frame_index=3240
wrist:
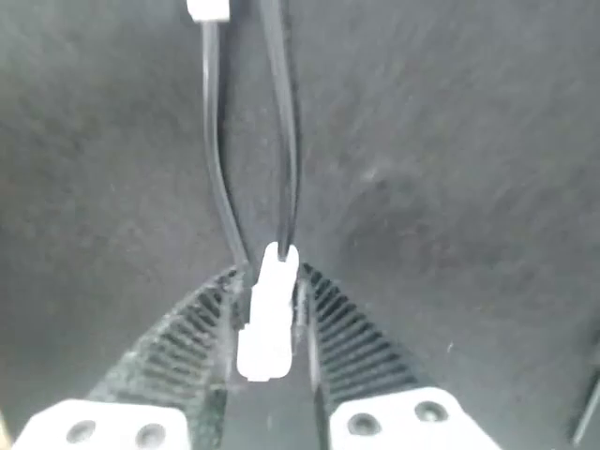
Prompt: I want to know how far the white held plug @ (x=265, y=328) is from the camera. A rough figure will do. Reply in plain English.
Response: Looks like 0.12 m.

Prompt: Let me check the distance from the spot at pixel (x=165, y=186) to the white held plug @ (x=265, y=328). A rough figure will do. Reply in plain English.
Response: About 0.07 m, straight-line.

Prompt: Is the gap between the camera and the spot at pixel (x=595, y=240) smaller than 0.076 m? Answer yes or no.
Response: No.

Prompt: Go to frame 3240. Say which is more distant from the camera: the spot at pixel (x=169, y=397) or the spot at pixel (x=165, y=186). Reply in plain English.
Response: The farther one is the spot at pixel (x=165, y=186).

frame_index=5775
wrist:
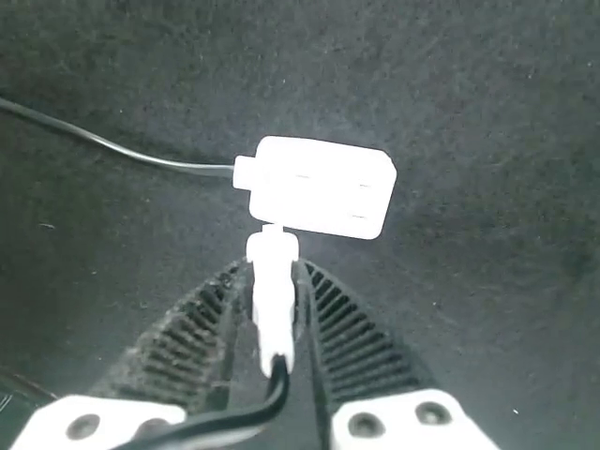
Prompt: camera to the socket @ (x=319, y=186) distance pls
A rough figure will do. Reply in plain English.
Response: 0.15 m from the camera.

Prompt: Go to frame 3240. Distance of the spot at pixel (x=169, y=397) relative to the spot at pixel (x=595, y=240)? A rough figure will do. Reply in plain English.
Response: It comes to 0.16 m.

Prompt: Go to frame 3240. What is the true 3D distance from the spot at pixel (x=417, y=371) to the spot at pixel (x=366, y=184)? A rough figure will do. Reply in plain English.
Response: 0.08 m or so.

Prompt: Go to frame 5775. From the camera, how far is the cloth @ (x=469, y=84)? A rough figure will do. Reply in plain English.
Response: That's 0.15 m.

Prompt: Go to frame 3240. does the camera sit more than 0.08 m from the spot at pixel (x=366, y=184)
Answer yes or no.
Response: Yes.

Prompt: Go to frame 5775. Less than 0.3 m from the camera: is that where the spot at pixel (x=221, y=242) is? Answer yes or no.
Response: Yes.

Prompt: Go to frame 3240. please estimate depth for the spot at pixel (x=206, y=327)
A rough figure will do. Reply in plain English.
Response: Looks like 0.10 m.

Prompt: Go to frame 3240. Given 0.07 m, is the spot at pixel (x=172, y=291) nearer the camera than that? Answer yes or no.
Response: No.

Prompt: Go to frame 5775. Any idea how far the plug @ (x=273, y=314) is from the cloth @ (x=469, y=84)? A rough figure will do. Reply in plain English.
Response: My estimate is 0.10 m.

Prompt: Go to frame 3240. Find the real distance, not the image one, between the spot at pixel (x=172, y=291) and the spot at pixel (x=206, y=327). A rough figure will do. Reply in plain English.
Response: I get 0.08 m.

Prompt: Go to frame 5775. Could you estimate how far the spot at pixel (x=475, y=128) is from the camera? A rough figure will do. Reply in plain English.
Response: 0.16 m, roughly.

